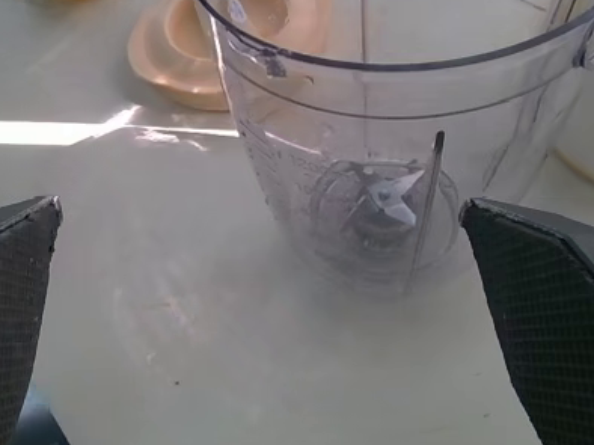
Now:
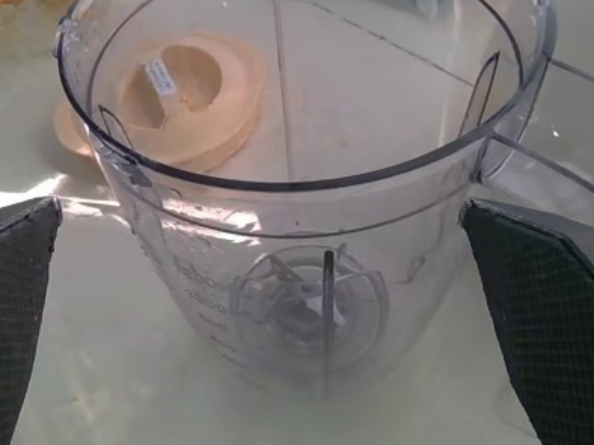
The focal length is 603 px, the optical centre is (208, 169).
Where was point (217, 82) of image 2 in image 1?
[284, 12]
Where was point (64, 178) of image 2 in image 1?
[138, 109]
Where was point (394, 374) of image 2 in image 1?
[465, 275]
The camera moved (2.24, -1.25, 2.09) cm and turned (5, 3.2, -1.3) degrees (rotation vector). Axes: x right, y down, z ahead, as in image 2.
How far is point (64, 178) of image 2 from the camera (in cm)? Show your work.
Match in image 1: (138, 109)
Lens distortion: small
Without the rotation = (138, 109) rotated by (-5, -3.2, 1.3) degrees = (105, 160)
Shift in x = 105 - 64 = 41 px
Pixels from centre = 105 - 208 = -103 px
Depth = (focal length * move right - pixels from centre * move ahead) / shift = (603 * 2.24 - (-103) * 2.09) / 41 = (1350.72 - (-215.27)) / 41 = 1565.99 / 41 = 38.2 cm
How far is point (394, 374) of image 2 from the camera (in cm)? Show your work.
Match in image 1: (465, 275)
Lens distortion: small
Without the rotation = (465, 275) rotated by (-5, -3.2, 1.3) degrees = (428, 333)
Shift in y = 333 - 374 = -41 px
Pixels from centre = 333 - 169 = 164 px
Depth = (focal length * move down - pixels from centre * move ahead) / shift = (603 * (-1.25) - 164 * 2.09) / (-41) = (-753.75 - 342.76) / (-41) = -1096.51 / (-41) = 26.7 cm
